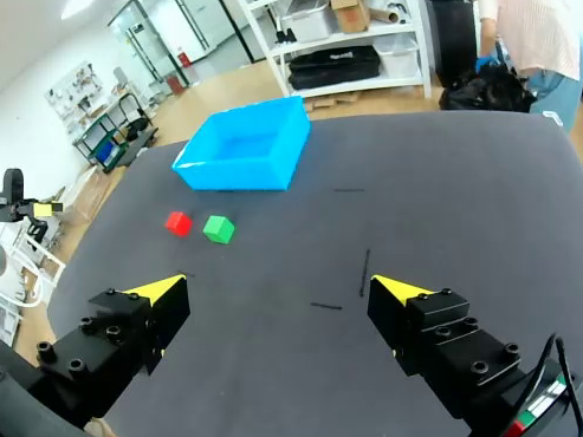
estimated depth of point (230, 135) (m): 0.525
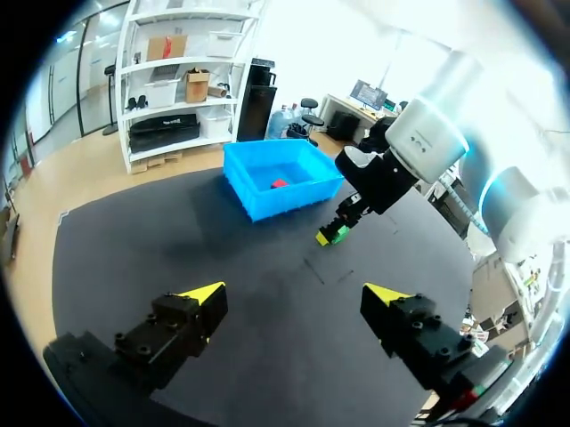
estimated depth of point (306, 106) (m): 2.028
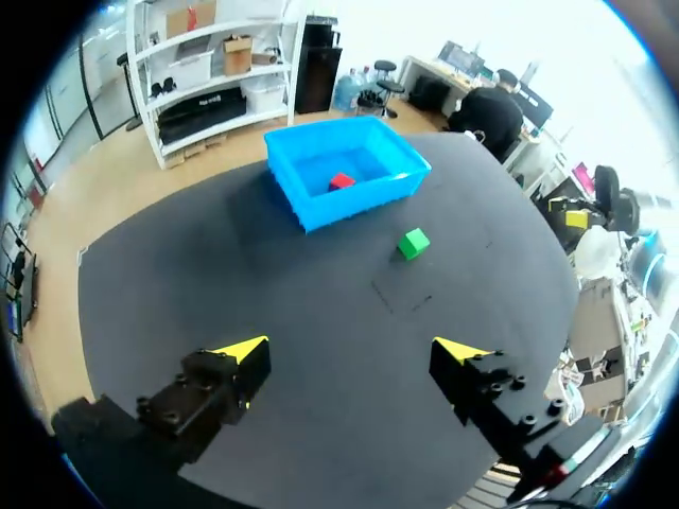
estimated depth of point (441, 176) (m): 0.450
